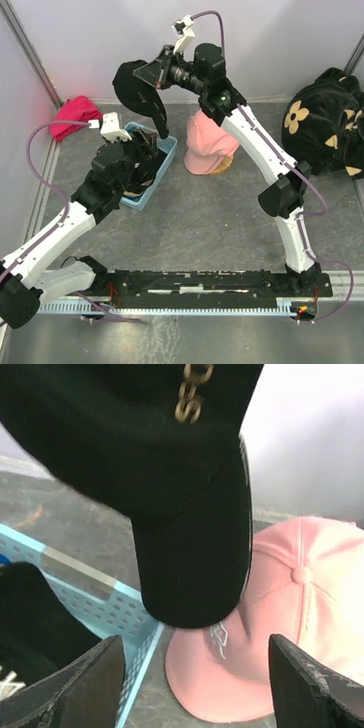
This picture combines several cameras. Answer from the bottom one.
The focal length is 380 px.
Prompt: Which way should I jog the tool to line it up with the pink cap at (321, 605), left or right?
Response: right

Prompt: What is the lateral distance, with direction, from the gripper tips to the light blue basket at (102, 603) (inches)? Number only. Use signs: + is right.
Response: -4.1

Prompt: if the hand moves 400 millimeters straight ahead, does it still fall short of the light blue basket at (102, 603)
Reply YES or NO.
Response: NO

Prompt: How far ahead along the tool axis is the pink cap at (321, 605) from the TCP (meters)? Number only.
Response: 0.105

